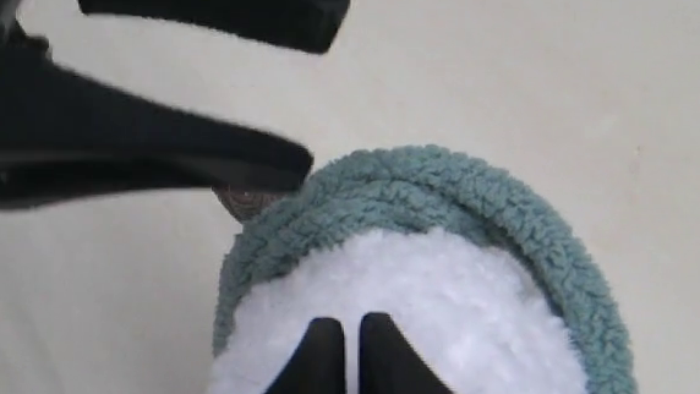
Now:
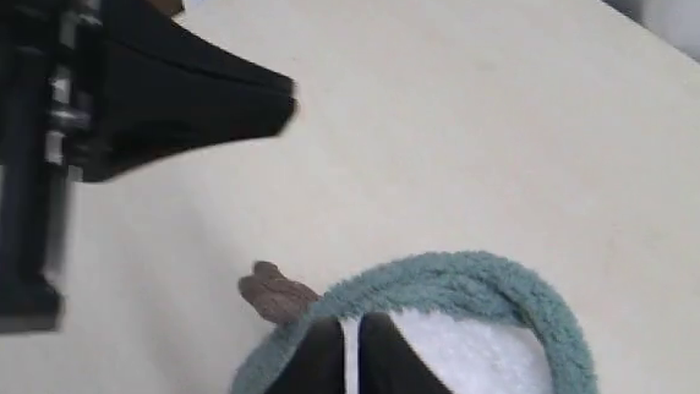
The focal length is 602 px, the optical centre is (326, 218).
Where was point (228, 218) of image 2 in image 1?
hidden
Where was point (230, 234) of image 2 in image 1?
hidden
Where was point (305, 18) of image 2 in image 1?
out of view
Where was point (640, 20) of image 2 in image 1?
out of view
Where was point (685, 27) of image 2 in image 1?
out of view
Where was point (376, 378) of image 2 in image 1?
on the gripper
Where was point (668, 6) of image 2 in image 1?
out of view
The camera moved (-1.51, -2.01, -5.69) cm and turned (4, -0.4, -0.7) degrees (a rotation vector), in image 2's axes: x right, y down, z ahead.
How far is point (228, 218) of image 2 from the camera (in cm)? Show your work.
Same point in image 1: hidden, so can't triangulate
Depth ≈ 46.6 cm
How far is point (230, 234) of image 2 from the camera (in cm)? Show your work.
Same point in image 1: hidden, so can't triangulate
Depth ≈ 45.8 cm
